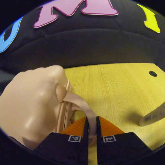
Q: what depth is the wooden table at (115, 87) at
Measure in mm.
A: 251 mm
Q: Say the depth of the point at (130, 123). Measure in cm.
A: 13.4 cm
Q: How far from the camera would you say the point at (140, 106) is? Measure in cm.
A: 16.3 cm
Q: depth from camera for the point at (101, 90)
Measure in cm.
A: 25.2 cm
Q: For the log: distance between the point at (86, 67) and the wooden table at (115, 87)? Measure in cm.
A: 20.4 cm
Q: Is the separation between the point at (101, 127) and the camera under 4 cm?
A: No
